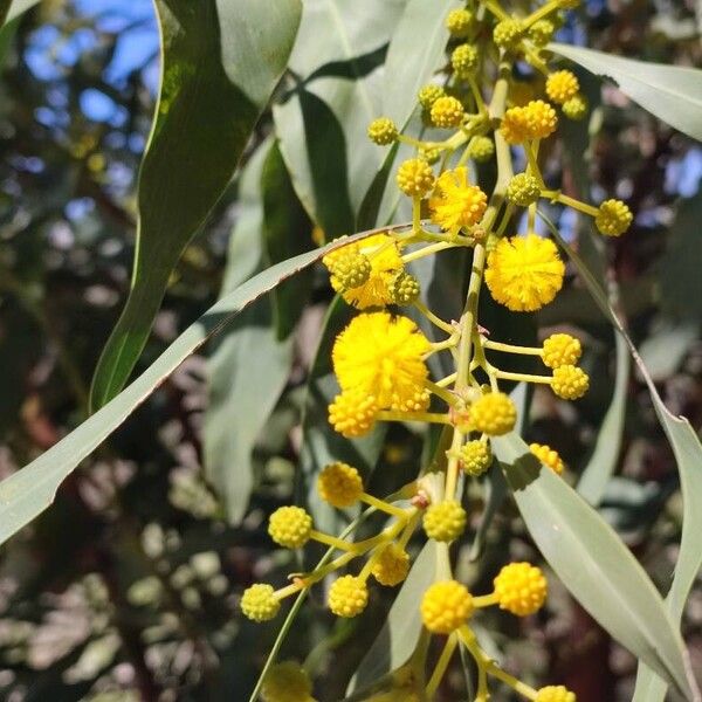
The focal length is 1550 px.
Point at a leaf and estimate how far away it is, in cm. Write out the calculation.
Position in the image: (242, 358)
Edges: (232, 520), (263, 144)
Size in pixels = √((263 − 232)² + (520 − 144)²) = 377 px
Actual size ≈ 5.8 cm
Depth = focal length × actual size / size in pixels = 1550 × 5.8 / 377 = 23.8 cm
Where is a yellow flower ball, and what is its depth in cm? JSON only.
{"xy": [382, 358], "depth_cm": 14.5}
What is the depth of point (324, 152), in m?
0.197
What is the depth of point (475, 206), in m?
0.157
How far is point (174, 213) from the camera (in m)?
0.167
